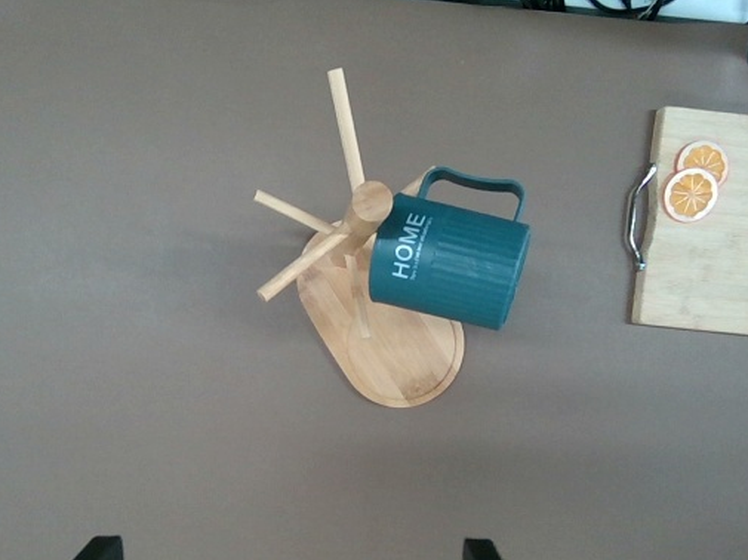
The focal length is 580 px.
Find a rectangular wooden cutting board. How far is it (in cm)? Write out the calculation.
Position in the image: (701, 282)
Edge pixels: (714, 330), (737, 115)
Apparent size = √((737 − 714)² + (330 − 115)²) = 216 px
Real size ≈ 23.6 cm
Depth = focal length × real size ÷ apparent size = 580 × 23.6 ÷ 216 = 63.4 cm
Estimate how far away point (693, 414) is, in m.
0.659
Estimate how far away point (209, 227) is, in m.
0.616
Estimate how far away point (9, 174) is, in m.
0.602
